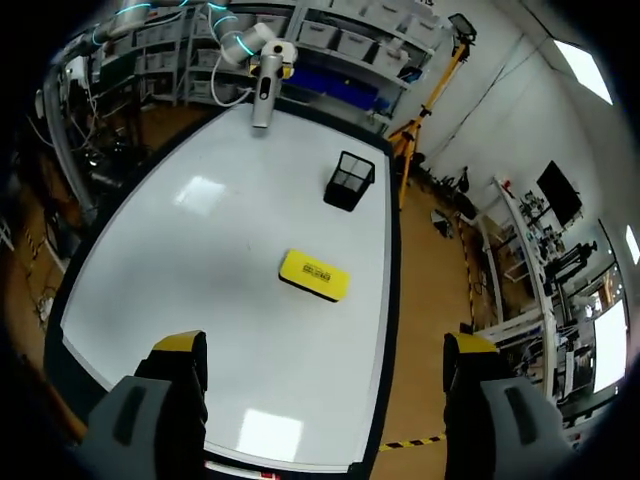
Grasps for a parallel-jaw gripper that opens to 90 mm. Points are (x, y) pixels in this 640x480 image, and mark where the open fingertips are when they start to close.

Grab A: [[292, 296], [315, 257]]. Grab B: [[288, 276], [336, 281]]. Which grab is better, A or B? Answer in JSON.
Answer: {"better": "A", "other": "too_narrow"}

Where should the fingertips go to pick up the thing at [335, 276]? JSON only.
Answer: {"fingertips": [[297, 299], [321, 259]]}

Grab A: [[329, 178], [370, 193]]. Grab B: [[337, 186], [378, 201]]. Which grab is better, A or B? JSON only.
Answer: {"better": "A", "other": "slips"}

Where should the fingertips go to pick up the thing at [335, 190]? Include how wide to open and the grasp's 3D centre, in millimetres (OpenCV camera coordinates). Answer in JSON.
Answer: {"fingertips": [[331, 171], [370, 190]], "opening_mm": 90, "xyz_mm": [53, -131, 418]}

